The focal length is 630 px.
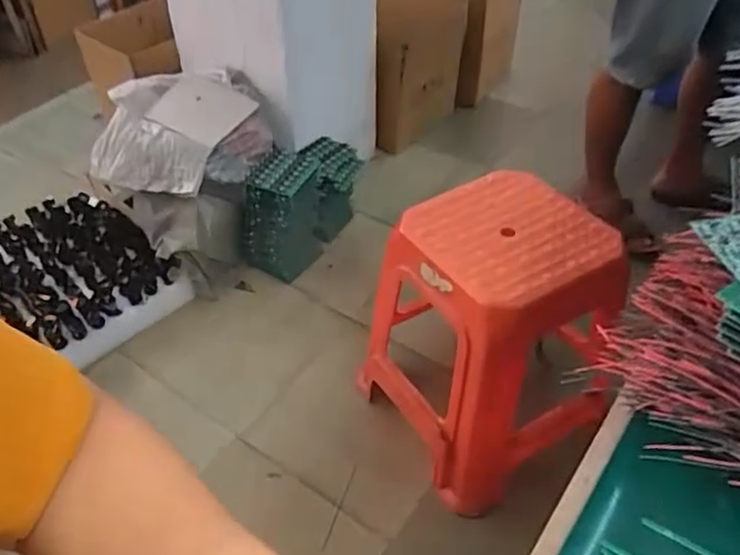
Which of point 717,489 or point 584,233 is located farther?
point 584,233

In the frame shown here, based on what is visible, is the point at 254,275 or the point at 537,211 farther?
the point at 254,275

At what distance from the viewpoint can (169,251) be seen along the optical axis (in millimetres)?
1544

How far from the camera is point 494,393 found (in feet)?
3.453

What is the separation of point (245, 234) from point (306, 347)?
346 mm

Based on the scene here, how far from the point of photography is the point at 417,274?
1.093 m

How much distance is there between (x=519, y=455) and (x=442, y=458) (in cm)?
13.8

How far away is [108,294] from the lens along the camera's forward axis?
1.551 metres

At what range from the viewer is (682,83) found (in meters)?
1.693

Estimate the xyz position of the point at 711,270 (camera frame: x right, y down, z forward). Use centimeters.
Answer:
(26.3, -0.5, 52.0)

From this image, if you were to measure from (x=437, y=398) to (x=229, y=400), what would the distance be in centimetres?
60.3

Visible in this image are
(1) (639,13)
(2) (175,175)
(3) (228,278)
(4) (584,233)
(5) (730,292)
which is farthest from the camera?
(3) (228,278)

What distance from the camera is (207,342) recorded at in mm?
1749

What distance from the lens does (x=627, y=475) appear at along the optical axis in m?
0.422

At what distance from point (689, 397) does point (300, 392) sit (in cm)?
129.6

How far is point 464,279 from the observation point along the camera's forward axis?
990 millimetres

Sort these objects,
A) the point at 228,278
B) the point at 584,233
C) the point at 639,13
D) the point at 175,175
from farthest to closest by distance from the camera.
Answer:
the point at 228,278 > the point at 175,175 > the point at 639,13 > the point at 584,233

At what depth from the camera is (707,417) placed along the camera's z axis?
43.4 cm

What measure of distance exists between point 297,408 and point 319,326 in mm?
224

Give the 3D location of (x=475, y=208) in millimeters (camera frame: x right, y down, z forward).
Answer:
(175, -117, 1092)

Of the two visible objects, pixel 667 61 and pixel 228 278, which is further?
pixel 228 278

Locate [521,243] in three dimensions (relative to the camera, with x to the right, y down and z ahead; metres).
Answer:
(0.240, -0.055, 1.047)

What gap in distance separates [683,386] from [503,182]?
2.444ft
